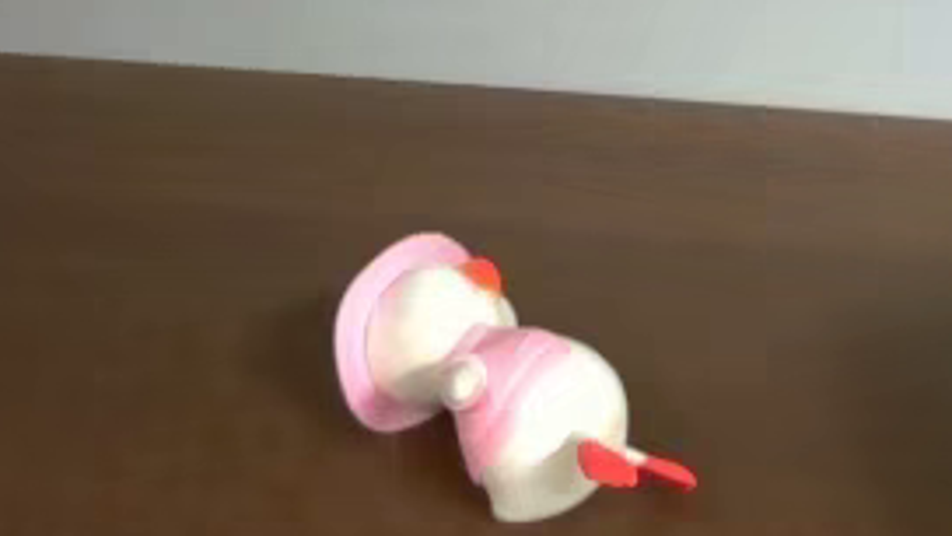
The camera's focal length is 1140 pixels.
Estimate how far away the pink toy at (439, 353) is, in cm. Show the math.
Physical size ~ 9.9 cm
Endpoints: (356, 283), (594, 484)
Apparent size = sqrt((594 - 356)**2 + (484 - 283)**2) = 312 px
Distance = focal length * physical size / apparent size = 1140 * 9.9 / 312 = 36.2 cm
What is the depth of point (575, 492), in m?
0.339
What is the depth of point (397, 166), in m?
0.532
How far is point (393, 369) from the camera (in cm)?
35.4
